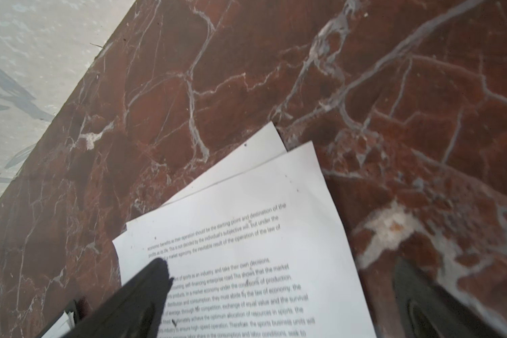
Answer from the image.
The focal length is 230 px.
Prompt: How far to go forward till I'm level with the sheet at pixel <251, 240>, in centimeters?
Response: 4.9 centimeters.

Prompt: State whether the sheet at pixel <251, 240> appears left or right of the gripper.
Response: Left.

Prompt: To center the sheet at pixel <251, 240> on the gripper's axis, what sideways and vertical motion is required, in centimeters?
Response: Left: 1.7 centimeters, down: 4.2 centimeters.

